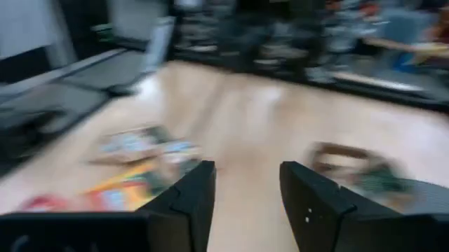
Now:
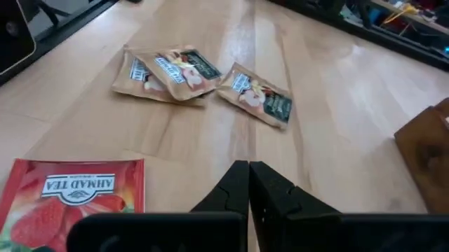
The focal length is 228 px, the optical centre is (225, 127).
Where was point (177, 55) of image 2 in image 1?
[143, 132]
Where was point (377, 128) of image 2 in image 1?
hidden
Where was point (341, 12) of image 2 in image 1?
[310, 74]
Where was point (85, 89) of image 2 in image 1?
[79, 160]
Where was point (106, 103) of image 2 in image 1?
[88, 167]
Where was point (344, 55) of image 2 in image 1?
[306, 112]
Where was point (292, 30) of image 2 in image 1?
[259, 97]
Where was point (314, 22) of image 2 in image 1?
[288, 86]
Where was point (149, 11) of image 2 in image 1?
[140, 102]
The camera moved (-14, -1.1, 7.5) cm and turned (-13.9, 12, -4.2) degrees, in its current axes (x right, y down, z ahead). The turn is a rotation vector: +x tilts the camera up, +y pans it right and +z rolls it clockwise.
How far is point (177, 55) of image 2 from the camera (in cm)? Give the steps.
In image 1: (143, 132)
Lens distortion: small
Without the rotation = (143, 132) rotated by (13.9, -12, 4.2) degrees = (82, 64)
Disparity in x = 82 - 177 = -95 px
Pixels from centre = 82 - 225 = -143 px
Depth = (focal length * move right - pixels from centre * move ahead) / disparity = (228 * (-14) - (-143) * 7.5) / (-95) = (-3192 - (-1072.5)) / (-95) = -2119.5 / (-95) = 22.3 cm
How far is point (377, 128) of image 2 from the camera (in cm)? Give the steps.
In image 1: hidden, so can't triangulate
Depth ≈ 27.1 cm
